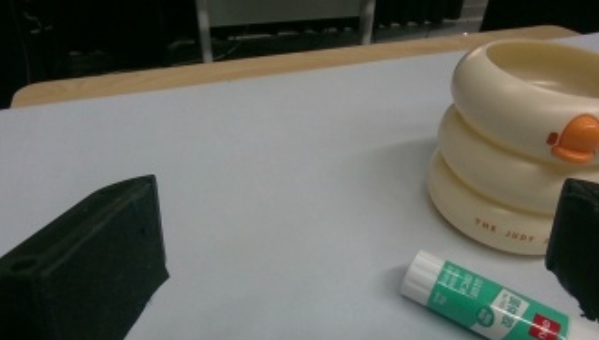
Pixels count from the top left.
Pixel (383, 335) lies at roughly 18.5 cm from the camera.
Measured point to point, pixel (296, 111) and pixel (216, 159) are 9.4 cm apart.
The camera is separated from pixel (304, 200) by 26.0 cm.
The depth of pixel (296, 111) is 35.4 cm.
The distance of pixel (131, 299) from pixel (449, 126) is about 20.0 cm.
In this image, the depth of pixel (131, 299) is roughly 7.3 cm.
